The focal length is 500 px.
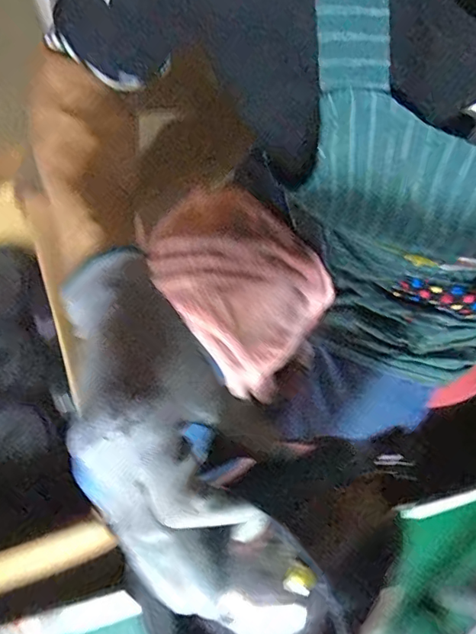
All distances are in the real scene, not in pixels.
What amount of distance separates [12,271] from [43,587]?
46.8cm

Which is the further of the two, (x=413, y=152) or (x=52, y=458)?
(x=52, y=458)

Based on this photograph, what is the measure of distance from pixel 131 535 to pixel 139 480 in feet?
0.123

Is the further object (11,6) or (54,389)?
(11,6)

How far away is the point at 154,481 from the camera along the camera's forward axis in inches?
8.74

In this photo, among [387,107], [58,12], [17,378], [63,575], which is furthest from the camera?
[17,378]

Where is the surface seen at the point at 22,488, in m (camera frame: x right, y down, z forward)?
(-0.299, 0.238, 0.692)

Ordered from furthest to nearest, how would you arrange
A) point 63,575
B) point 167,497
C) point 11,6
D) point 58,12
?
point 11,6 → point 63,575 → point 58,12 → point 167,497

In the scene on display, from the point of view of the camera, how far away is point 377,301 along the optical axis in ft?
1.763

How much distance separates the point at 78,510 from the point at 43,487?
61mm

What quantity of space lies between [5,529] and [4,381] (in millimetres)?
210

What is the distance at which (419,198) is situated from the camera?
31.0 cm

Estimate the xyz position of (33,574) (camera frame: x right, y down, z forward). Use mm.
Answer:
(-240, 303, 587)

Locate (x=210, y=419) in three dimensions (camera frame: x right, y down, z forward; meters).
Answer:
(-0.014, 0.052, 0.253)

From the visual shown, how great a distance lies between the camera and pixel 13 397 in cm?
74.7

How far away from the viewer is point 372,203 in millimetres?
340

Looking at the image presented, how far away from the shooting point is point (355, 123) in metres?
0.274

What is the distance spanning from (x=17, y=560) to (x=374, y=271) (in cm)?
52.5

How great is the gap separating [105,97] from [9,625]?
1.797 feet

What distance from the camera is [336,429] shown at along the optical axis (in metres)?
0.505

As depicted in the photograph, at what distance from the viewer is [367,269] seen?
509 mm

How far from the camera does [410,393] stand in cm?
52.6
